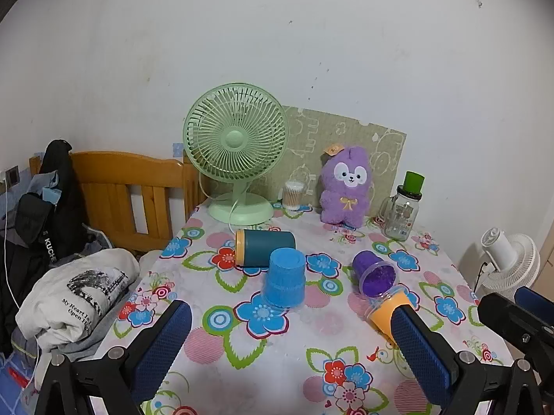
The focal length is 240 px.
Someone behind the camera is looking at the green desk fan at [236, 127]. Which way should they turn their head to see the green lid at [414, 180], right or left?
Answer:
right
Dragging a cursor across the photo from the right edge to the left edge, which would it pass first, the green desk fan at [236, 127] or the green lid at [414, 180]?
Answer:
the green lid
